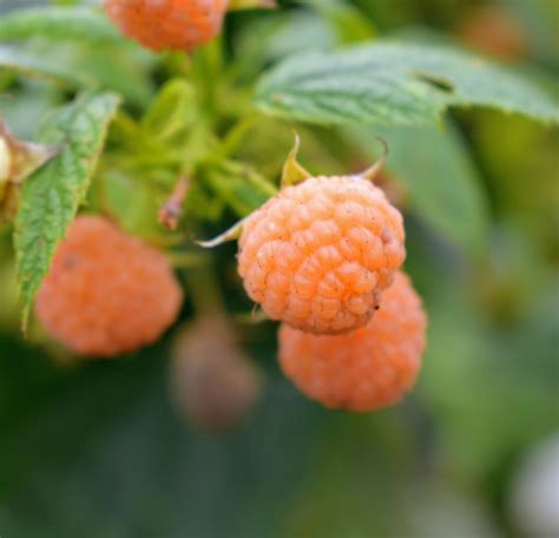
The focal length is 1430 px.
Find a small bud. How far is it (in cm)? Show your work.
Pixel: (212, 376)
Opposite edges: (199, 319), (224, 431)
Span in pixels = √((224 - 199)² + (431 - 319)²) = 115 px
Real span ≈ 2.0 cm
Distance = focal length · real span / span in pixels = 1430 · 2.0 / 115 = 24.9 cm
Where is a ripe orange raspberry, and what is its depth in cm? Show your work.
Pixel: (322, 253)
Opposite edges: (251, 297), (394, 208)
Span in pixels = √((394 - 251)² + (297 - 208)²) = 168 px
Real span ≈ 1.8 cm
Distance = focal length · real span / span in pixels = 1430 · 1.8 / 168 = 15.3 cm
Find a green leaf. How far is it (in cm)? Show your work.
Pixel: (58, 188)
Opposite edges: (22, 322), (93, 93)
Span in pixels = √((93 - 22)² + (322 - 93)²) = 240 px
Real span ≈ 2.8 cm
Distance = focal length · real span / span in pixels = 1430 · 2.8 / 240 = 16.7 cm
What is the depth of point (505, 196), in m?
0.32
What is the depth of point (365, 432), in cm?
32.7
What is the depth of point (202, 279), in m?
0.25
